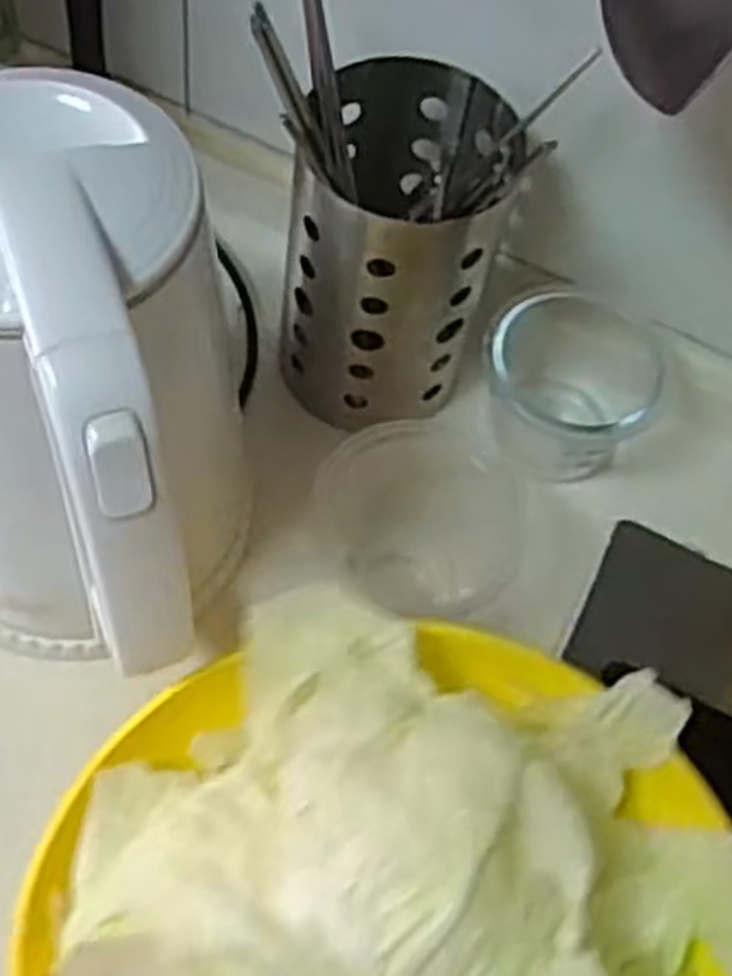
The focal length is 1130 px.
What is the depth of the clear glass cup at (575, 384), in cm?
57.9
